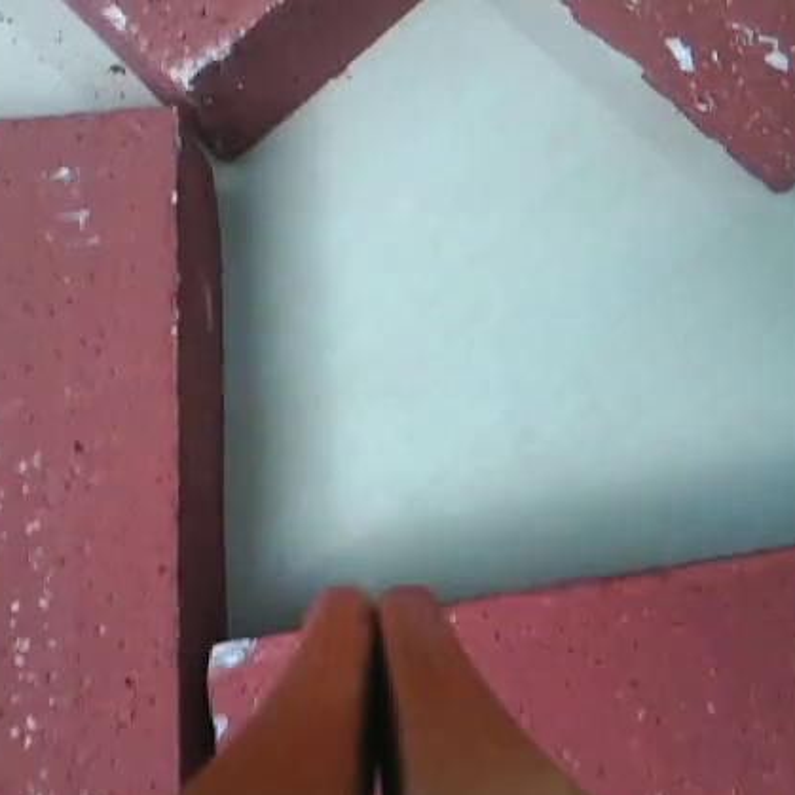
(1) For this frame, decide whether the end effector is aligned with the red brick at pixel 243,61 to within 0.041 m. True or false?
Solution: False
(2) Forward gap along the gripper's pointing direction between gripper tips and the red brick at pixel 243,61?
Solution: Close to 0.17 m.
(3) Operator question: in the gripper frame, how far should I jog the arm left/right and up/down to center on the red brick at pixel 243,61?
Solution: You'd move 0.03 m left and 0.07 m up.
